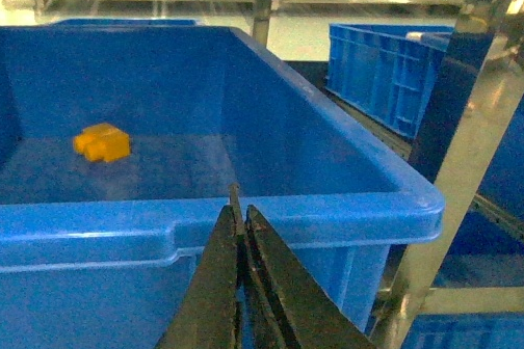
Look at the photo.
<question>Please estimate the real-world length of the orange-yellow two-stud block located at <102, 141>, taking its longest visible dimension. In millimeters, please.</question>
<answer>78 millimeters</answer>
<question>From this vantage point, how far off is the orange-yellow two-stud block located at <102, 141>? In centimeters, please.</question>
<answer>56.6 centimeters</answer>
